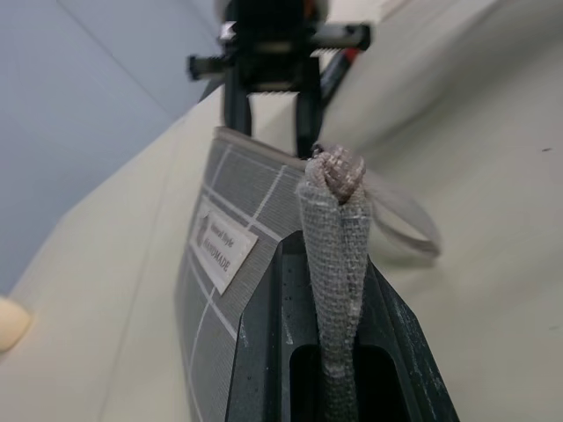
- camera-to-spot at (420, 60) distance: 26 centimetres
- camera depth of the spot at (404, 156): 20 centimetres
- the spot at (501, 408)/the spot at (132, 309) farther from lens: the spot at (132, 309)
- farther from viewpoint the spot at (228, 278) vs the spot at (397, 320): the spot at (228, 278)
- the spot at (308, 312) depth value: 6 centimetres
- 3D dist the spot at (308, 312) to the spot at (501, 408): 8 centimetres
